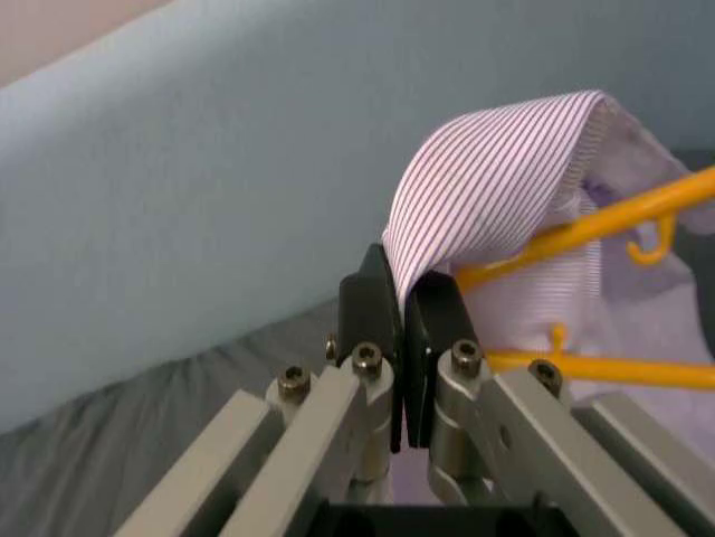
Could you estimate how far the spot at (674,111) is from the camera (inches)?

Approximately 23.0 in.

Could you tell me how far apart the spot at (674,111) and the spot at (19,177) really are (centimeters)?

About 97.0 cm.

